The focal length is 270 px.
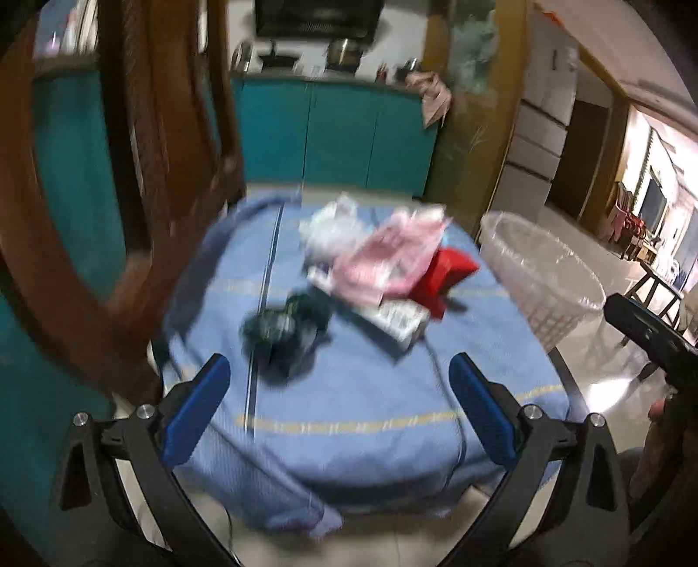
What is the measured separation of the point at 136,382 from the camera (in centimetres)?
12.8

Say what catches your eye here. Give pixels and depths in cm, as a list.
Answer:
- blue cloth (371, 392): 20.7 cm
- flat printed packet (396, 323): 23.2 cm
- crumpled white bag (327, 230): 30.0 cm
- dark green crumpled wrapper (284, 332): 19.6 cm
- pink plastic wrapper (388, 257): 26.2 cm

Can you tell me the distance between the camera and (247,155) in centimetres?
152.2

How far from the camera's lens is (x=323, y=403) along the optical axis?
0.196 m

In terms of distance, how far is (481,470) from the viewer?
0.182 metres

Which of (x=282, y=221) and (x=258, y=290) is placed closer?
(x=258, y=290)

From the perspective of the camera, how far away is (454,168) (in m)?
1.364

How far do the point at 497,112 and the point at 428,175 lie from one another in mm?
807

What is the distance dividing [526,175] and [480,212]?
90.7cm

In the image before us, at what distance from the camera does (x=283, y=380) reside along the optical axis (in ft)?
0.681

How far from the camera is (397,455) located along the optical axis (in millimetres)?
167

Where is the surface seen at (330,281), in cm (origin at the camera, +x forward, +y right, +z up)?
(27.2, -0.8, 0.1)

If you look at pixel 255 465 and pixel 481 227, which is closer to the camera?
pixel 255 465

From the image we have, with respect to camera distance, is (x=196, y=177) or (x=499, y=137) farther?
(x=499, y=137)

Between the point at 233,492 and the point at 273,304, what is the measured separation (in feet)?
0.626

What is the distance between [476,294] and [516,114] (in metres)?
1.069

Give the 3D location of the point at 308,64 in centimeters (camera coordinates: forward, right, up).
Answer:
(144.6, -21.2, 156.1)

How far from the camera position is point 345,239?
297 millimetres
